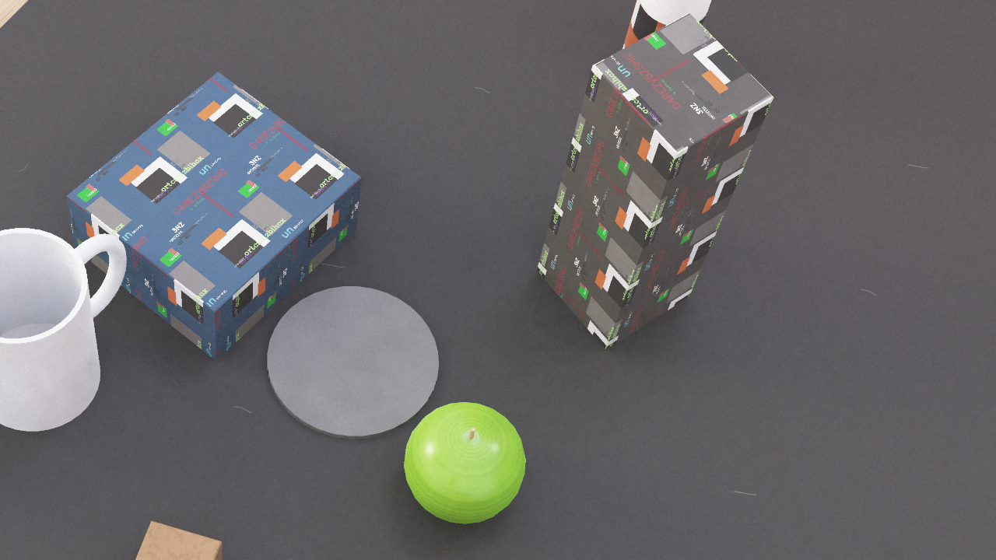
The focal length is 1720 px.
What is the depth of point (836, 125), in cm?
120.2
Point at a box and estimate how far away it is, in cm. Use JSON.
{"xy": [649, 176], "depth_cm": 93.8}
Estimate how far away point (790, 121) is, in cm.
119.9
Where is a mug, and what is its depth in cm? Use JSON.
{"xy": [36, 304], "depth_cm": 101.8}
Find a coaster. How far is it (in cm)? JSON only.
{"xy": [352, 362], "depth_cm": 105.0}
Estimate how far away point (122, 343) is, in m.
1.04
